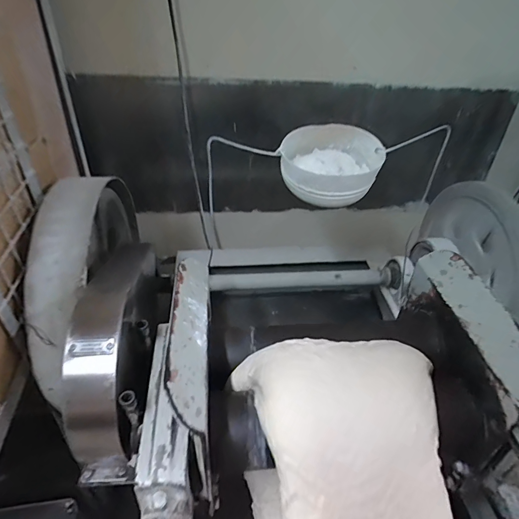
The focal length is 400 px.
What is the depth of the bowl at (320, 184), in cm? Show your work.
Endpoints: (280, 160), (385, 160)
Real span ~ 18.7 cm
Apparent span = 385 - 280 = 105 px
Distance from the camera = focal length * real span / apparent span = 400 * 18.7 / 105 = 71.2 cm
